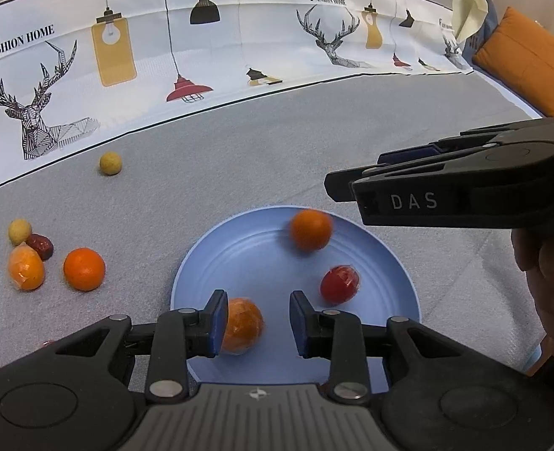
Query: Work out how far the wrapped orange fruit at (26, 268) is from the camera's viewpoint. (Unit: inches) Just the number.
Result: 8.0
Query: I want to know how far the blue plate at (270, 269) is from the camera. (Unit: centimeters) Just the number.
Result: 27.1
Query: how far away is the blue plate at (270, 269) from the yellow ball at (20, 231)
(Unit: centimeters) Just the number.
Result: 25.1
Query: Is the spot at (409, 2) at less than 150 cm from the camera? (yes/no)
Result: yes
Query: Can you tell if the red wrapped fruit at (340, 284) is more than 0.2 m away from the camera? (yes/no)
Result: yes
